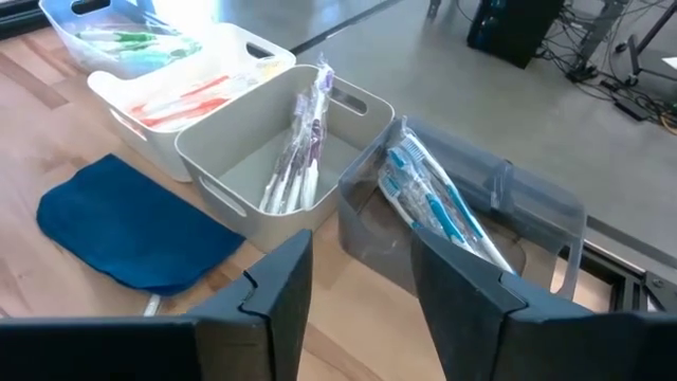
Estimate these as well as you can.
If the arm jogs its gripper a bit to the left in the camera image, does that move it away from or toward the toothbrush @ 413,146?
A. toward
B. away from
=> B
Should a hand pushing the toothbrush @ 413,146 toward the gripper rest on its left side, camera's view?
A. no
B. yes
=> A
